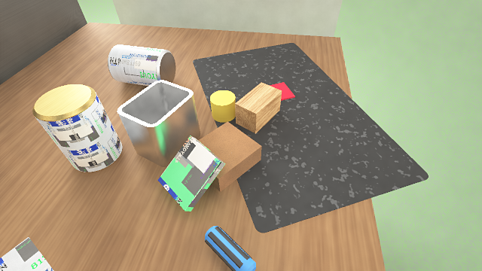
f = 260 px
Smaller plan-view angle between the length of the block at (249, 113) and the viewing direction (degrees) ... 39°
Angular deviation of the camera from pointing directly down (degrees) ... 44°
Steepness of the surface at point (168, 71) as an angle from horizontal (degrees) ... 90°
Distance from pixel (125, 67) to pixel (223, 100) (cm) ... 20.8 cm
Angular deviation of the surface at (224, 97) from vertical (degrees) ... 90°
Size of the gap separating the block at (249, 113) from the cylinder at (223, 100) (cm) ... 1.0 cm
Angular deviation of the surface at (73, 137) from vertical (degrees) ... 0°
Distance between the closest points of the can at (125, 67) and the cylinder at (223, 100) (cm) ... 11.5 cm
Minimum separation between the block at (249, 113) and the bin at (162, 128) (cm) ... 6.3 cm
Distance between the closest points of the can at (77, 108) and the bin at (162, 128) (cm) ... 2.0 cm
